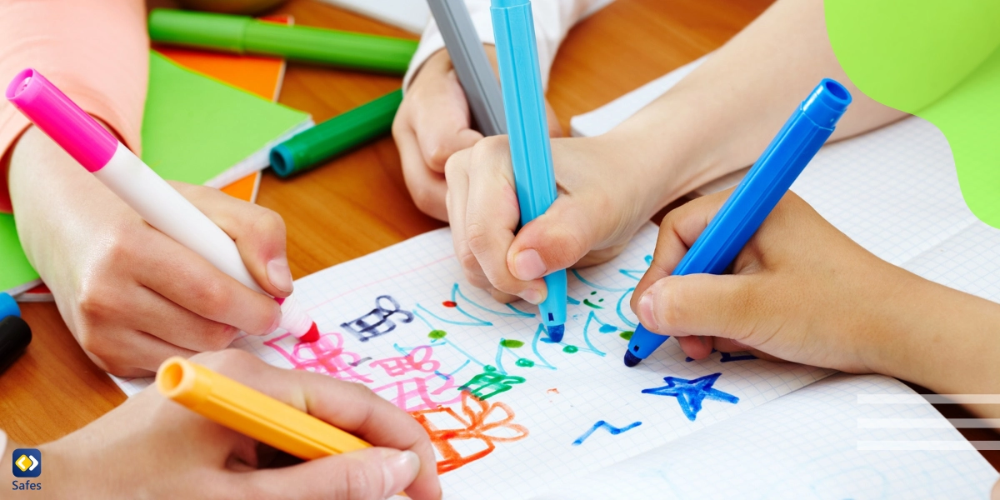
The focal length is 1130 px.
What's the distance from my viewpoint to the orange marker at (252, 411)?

~14.8 in

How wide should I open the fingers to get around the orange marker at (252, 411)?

~0.6 in

